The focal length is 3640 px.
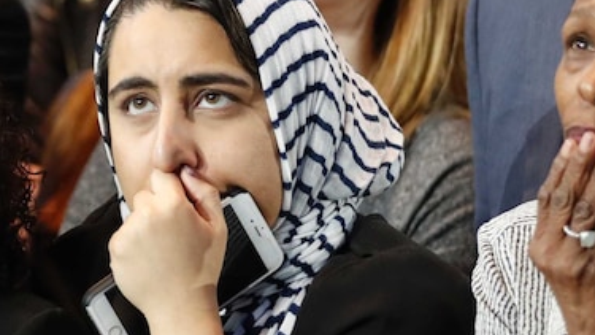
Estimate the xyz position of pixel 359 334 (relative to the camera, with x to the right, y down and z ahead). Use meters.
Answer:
(0.07, 0.18, 3.90)

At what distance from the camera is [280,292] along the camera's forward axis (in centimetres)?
418

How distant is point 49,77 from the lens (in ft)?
25.3

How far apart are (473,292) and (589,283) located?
488 mm

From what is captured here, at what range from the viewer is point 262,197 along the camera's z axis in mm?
4169

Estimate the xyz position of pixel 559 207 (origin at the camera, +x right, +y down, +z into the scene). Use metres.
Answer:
(0.26, 0.04, 3.57)

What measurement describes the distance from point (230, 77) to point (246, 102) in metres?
0.05

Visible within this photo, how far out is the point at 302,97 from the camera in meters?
4.18

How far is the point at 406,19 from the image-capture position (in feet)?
19.4

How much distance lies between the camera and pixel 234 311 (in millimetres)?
4204

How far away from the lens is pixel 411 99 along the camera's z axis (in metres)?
5.76

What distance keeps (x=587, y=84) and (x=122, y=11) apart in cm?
71

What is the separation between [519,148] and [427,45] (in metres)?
0.79

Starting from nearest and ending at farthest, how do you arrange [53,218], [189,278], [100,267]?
1. [189,278]
2. [100,267]
3. [53,218]

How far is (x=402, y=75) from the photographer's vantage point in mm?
5783

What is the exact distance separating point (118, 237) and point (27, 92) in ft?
10.5

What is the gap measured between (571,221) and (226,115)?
69cm

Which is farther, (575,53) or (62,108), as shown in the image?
(62,108)

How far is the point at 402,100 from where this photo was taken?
18.8 feet

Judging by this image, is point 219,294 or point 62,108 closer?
point 219,294

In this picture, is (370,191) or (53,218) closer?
(370,191)

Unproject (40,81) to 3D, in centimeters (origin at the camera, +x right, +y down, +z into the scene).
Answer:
(-54, -18, 768)

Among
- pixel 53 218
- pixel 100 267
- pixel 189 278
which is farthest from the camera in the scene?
pixel 53 218
